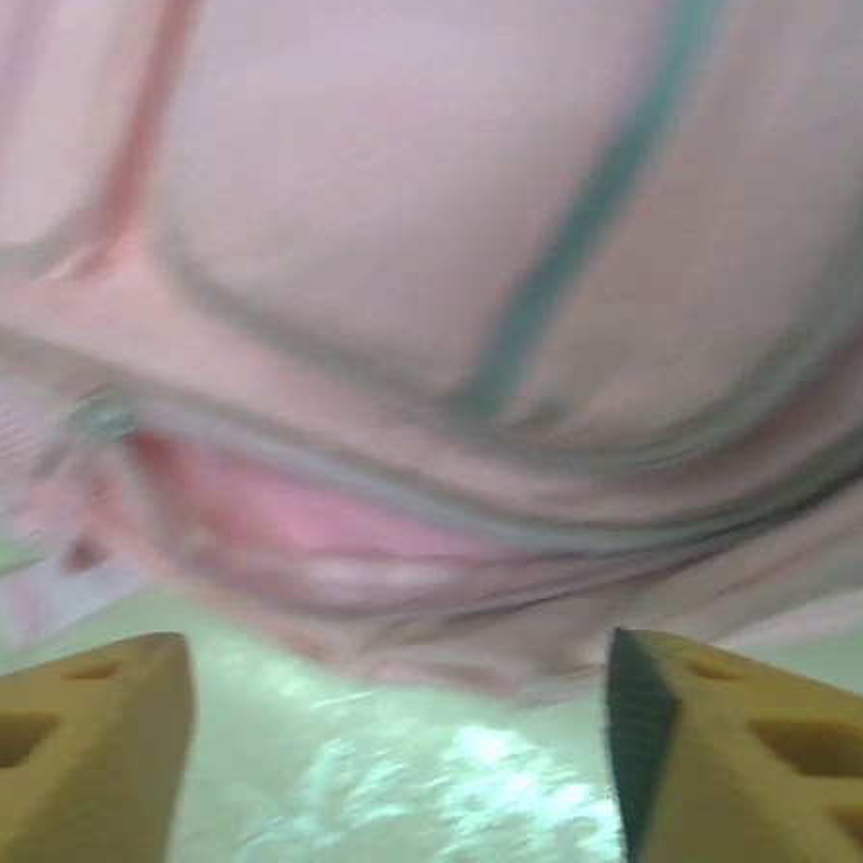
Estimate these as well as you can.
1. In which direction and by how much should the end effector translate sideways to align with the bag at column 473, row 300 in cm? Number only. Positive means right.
+1.3
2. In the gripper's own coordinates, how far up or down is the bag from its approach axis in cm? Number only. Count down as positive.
-2.0
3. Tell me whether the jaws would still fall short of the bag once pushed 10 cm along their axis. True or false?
False
